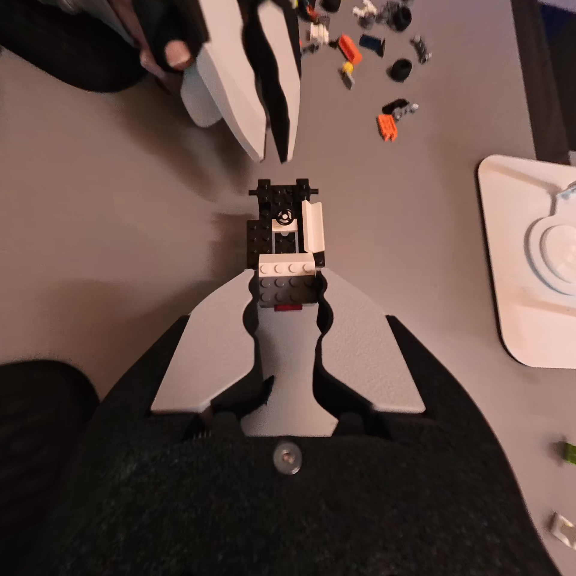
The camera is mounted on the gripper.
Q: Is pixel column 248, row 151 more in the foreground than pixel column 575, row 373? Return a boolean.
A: true
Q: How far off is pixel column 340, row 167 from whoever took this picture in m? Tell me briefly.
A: Maybe 0.244 m.
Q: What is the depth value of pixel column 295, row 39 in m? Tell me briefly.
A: 0.163 m, roughly.
